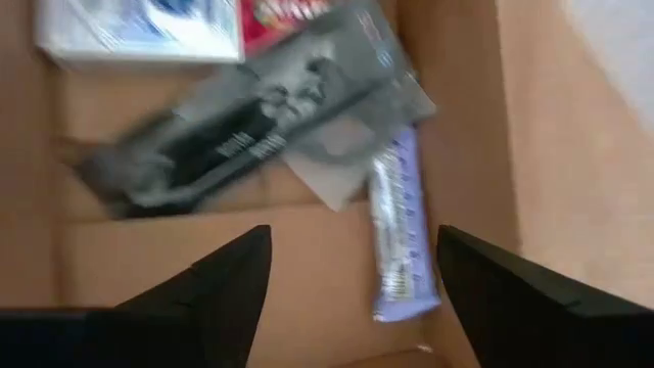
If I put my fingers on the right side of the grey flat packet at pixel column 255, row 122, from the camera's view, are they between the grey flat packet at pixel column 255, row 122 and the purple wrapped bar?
yes
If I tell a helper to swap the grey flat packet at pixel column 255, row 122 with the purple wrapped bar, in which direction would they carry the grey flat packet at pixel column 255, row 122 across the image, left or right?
right
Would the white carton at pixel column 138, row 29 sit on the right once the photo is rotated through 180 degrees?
yes
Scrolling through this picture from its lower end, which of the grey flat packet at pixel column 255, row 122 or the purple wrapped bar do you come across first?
the purple wrapped bar
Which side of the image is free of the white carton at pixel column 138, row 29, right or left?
right
